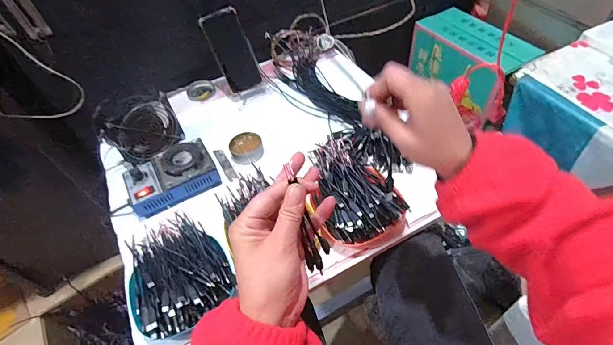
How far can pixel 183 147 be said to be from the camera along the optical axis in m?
0.623

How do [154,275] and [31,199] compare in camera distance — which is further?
[31,199]

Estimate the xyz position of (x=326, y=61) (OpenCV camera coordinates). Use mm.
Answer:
(49, -266, 845)

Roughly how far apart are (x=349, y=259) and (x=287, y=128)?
328mm

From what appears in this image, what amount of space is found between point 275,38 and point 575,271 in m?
0.762

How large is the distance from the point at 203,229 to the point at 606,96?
78.7 centimetres

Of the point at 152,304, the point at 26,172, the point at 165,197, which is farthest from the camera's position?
the point at 26,172

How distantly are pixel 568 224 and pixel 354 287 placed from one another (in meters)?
0.761

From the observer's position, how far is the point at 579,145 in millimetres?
661

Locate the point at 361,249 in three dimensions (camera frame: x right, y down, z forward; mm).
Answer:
(83, 116, 521)

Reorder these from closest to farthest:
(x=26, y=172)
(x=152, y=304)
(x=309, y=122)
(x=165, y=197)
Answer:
1. (x=152, y=304)
2. (x=165, y=197)
3. (x=309, y=122)
4. (x=26, y=172)

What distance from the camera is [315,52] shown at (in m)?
0.868

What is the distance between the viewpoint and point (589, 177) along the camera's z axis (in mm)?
665

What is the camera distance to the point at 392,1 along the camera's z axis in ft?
3.039

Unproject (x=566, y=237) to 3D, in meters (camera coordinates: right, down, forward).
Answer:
(0.235, 0.059, 0.304)

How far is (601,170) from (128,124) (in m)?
0.881

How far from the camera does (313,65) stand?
33.31 inches

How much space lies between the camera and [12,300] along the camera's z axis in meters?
1.072

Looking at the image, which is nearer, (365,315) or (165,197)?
(165,197)

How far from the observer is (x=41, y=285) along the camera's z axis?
1064mm

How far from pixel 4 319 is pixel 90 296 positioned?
46.7cm

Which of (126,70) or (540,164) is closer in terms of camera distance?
(540,164)

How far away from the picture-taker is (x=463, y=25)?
987 millimetres
